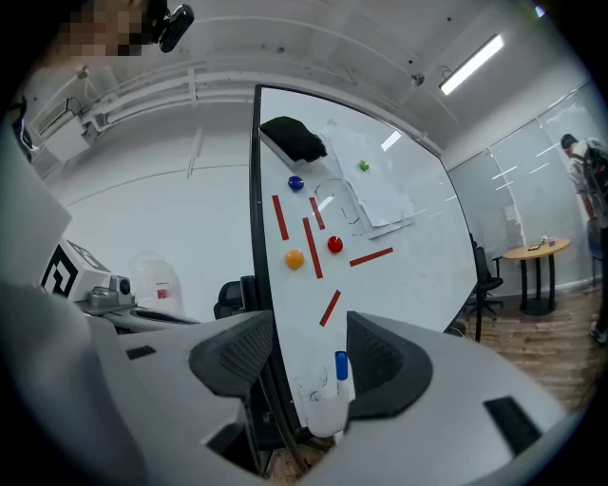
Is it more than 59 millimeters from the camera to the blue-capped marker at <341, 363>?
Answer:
yep
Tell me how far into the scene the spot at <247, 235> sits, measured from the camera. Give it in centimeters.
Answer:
107.2 centimeters
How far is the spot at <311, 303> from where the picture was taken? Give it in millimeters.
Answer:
217 millimeters
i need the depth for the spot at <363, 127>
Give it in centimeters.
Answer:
41.0 centimeters
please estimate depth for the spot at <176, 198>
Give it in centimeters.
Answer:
96.2 centimeters
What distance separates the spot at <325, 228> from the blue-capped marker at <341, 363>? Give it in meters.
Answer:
0.210 meters
